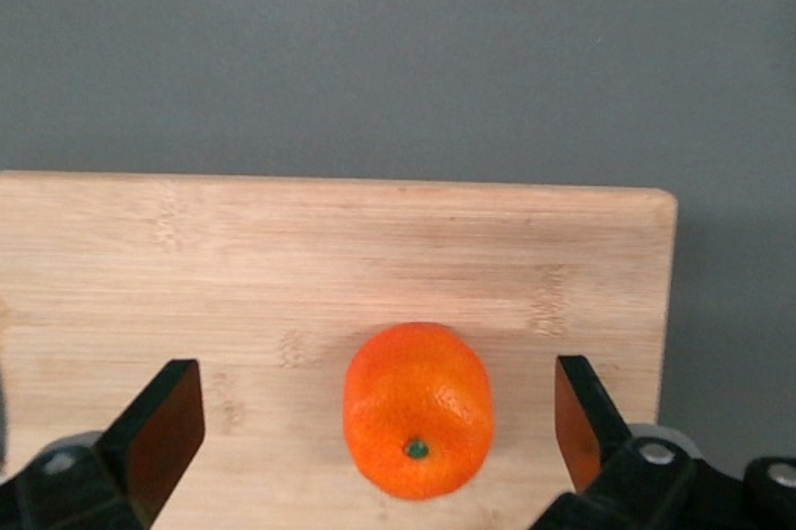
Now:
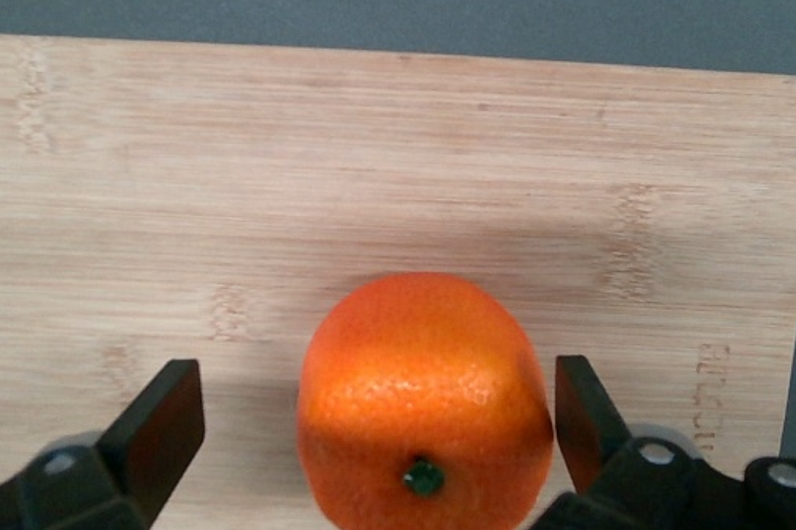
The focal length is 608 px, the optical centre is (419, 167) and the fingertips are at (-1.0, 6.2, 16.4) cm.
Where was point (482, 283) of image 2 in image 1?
[455, 328]
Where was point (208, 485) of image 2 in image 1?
[280, 459]
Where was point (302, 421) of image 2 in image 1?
[345, 418]
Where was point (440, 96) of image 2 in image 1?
[425, 212]
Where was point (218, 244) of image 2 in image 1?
[285, 307]
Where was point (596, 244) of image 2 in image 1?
[528, 302]
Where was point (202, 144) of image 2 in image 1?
[274, 245]
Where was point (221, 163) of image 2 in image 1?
[286, 256]
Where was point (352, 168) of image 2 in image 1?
[370, 257]
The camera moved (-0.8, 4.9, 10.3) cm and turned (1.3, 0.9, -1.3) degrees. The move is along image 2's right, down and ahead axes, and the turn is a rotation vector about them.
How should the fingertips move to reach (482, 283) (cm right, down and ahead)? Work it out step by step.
In image 1: (455, 328)
Lens distortion: small
Without the rotation = (455, 328) rotated by (-1.3, -0.9, 1.3) degrees = (442, 343)
Shift in y = 343 - 283 = 60 px
Pixels from centre = 343 - 167 = 176 px
Depth = (focal length × move down - pixels from centre × move ahead) / shift = (608 × 4.9 - 176 × 10.3) / 60 = (2979.2 - 1812.8) / 60 = 1166.4 / 60 = 19.4 cm
Right of the camera = (x - centre x) × depth / focal length = (482 - 419) × 19.4 / 608 = 2.0 cm
Down from the camera = (y - centre y) × depth / focal length = (283 - 167) × 19.4 / 608 = 3.7 cm
From the fingertips = (right, down, depth) - fingertips = (2.0, 3.7, 19.4) - (-1.0, 6.2, 16.4) = (3.0, -2.5, 3.0) cm
Would the fingertips close on that exact spot? no
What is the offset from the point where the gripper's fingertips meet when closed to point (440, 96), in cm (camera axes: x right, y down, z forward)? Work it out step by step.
In image 1: (425, 212)
Lens distortion: small
Without the rotation = (425, 212) rotated by (-1.3, -0.9, 1.3) degrees = (414, 226)
Shift in y = 226 - 96 = 130 px
Pixels from centre = 226 - 167 = 59 px
Depth = (focal length × move down - pixels from centre × move ahead) / shift = (608 × 4.9 - 59 × 10.3) / 130 = (2979.2 - 607.7) / 130 = 2371.5 / 130 = 18.2 cm
Right of the camera = (x - centre x) × depth / focal length = (440 - 419) × 18.2 / 608 = 0.6 cm
Down from the camera = (y - centre y) × depth / focal length = (96 - 167) × 18.2 / 608 = -2.1 cm
From the fingertips = (right, down, depth) - fingertips = (0.6, -2.1, 18.2) - (-1.0, 6.2, 16.4) = (1.6, -8.3, 1.8) cm
Would the fingertips close on that exact spot? no
